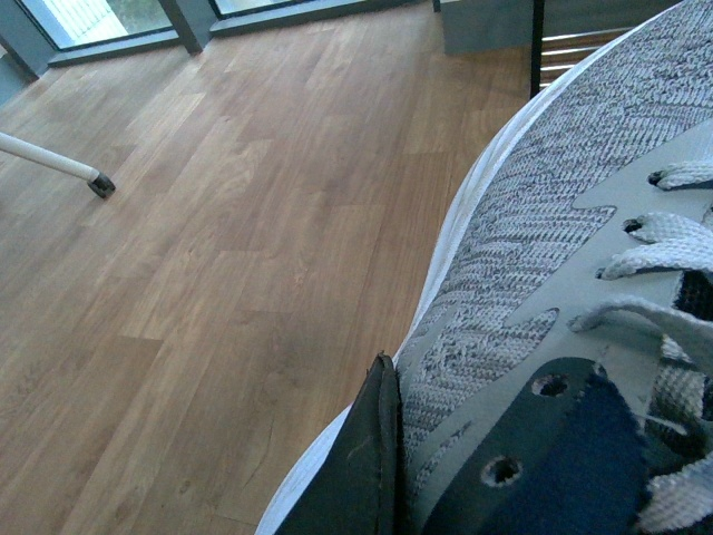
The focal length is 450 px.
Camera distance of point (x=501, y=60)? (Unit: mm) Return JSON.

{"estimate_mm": 1032}

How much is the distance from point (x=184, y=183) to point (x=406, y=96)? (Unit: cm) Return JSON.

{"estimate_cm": 56.4}

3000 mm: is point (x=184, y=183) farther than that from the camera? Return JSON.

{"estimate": false}

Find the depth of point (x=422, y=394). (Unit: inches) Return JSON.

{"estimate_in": 3.3}

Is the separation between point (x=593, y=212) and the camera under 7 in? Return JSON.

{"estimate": true}

